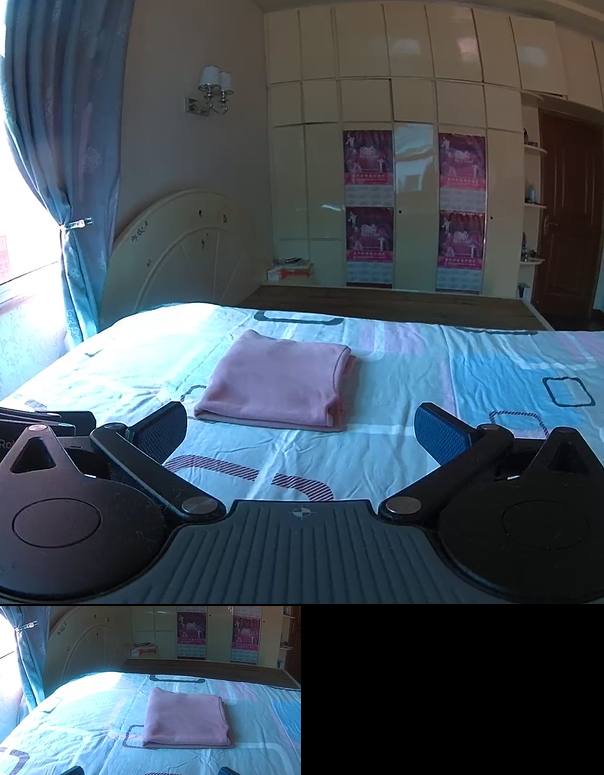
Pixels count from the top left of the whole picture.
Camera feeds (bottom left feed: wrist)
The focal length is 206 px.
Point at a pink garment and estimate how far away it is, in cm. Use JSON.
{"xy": [186, 720], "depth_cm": 59.0}
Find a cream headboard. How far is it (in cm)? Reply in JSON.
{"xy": [85, 641], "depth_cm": 139.4}
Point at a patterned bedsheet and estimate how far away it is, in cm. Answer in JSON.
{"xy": [102, 731], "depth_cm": 60.6}
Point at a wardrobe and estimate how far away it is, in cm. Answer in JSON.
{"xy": [212, 610], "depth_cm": 233.2}
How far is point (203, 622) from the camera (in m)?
2.45
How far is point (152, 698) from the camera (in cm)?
67.2
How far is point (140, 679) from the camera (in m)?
0.93
